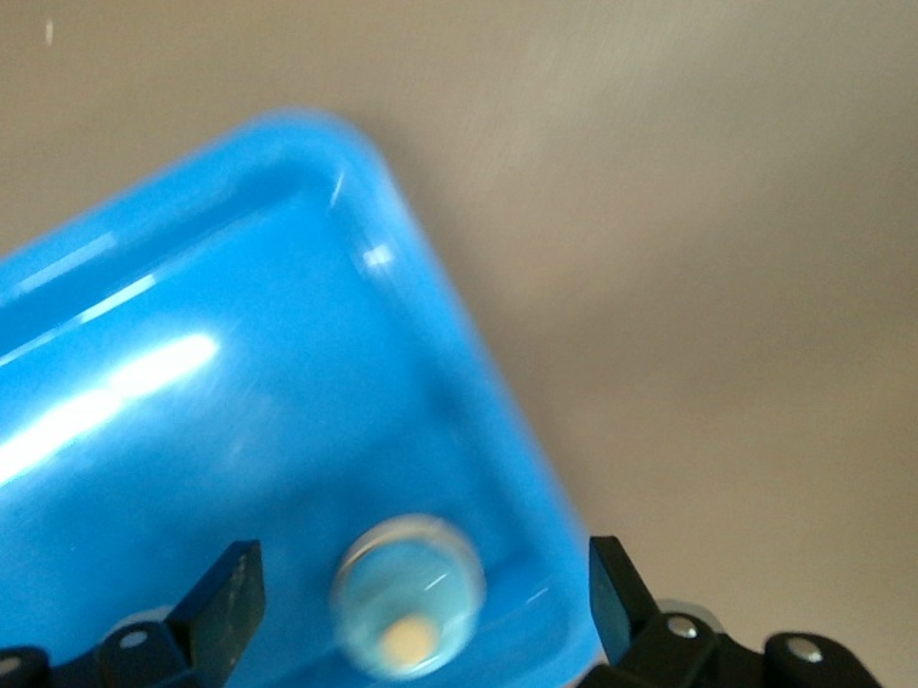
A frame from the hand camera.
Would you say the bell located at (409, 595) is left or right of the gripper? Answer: left
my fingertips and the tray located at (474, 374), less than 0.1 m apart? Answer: Yes.
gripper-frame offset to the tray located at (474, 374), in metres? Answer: right: 0.016, up: 0.042, forward: 0.057
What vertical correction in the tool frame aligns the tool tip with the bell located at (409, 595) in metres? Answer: down: 0.050
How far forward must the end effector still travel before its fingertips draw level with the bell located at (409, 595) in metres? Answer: 0.058
